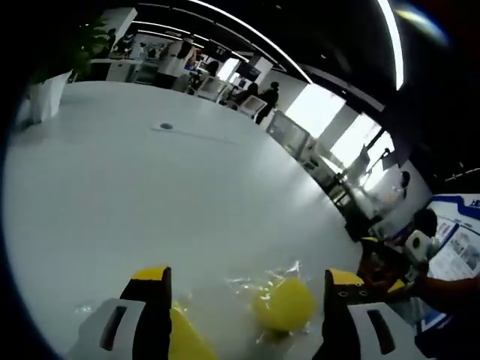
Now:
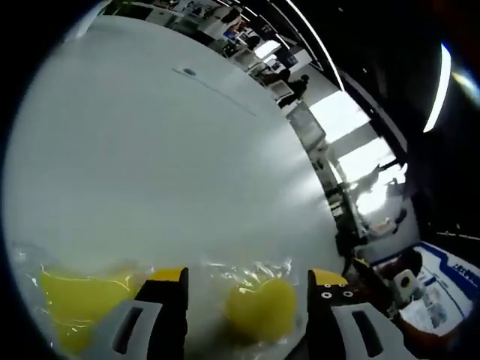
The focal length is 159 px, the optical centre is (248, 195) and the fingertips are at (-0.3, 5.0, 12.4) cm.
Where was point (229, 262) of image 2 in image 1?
[246, 276]
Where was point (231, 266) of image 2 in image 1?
[247, 278]
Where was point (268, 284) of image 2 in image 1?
[282, 286]
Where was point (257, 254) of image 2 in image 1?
[270, 263]
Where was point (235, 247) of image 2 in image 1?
[248, 263]
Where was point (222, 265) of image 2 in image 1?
[241, 279]
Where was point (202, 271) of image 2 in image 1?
[226, 288]
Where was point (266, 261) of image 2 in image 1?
[278, 268]
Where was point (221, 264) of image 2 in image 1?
[240, 279]
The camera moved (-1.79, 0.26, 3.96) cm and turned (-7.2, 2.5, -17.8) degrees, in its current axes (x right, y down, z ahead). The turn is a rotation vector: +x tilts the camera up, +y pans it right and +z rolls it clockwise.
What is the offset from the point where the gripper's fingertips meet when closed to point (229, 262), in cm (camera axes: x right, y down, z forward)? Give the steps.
In image 1: (246, 276)
Lens distortion: too large to triangulate
Depth ≈ 16.6 cm
Right of the camera ≈ -2.1 cm
Down from the camera ≈ 7.5 cm
Offset = (right, down, depth) - fingertips = (-2.1, 7.5, 16.6) - (-0.3, 5.0, 12.4) = (-1.8, 2.5, 4.2) cm
Between the fingers? no
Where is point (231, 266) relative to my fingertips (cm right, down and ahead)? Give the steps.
In image 1: (247, 278)
Lens distortion: too large to triangulate
Depth ≈ 16.5 cm
Right of the camera ≈ -1.9 cm
Down from the camera ≈ 7.9 cm
Offset = (right, down, depth) - fingertips = (-1.9, 7.9, 16.5) - (-0.3, 5.0, 12.4) = (-1.6, 2.9, 4.1) cm
Between the fingers? no
